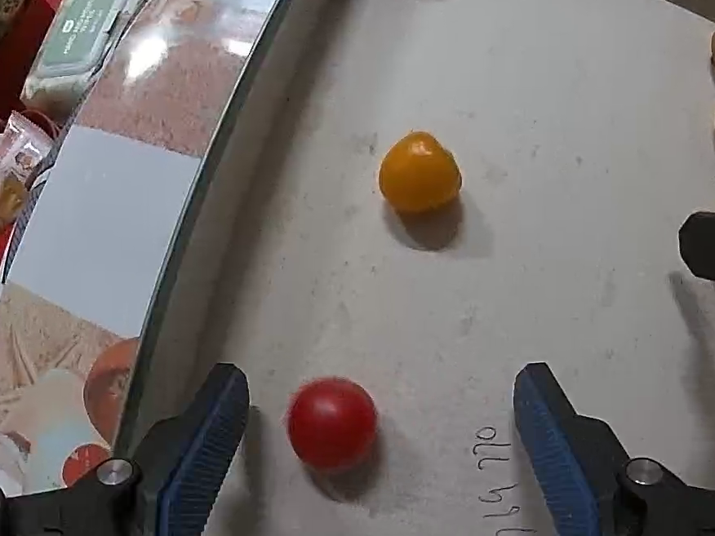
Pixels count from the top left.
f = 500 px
What's the minimum gripper opening that fits around the red tomato at (329, 414)? Answer: 2.1 cm.
